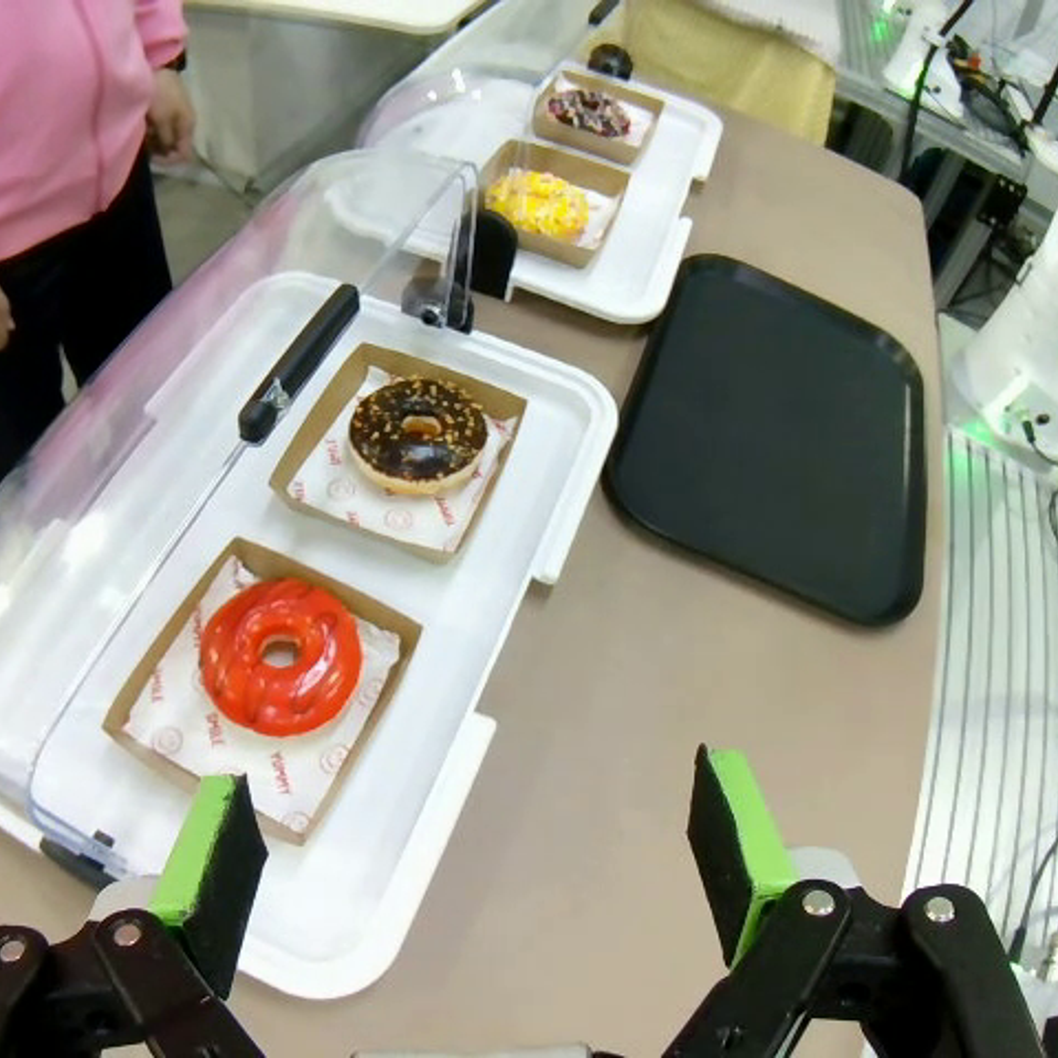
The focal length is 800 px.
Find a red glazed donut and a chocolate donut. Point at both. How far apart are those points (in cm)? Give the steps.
Red glazed donut: at (272, 699), depth ≈ 41.9 cm
Chocolate donut: at (419, 428), depth ≈ 53.4 cm
Difference across the image ≈ 18.0 cm
Depth difference = 53.4 - 41.9 = 11.5 cm
Straight-line distance = √(difference across the image² + depth difference²) = √(18.0² + 11.5²) = 21.4 cm
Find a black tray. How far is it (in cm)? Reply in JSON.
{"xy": [772, 441], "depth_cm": 59.3}
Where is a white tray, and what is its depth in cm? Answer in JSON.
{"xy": [624, 285], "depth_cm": 66.4}
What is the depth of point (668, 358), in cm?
63.0
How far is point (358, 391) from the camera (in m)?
0.57
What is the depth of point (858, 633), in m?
0.51
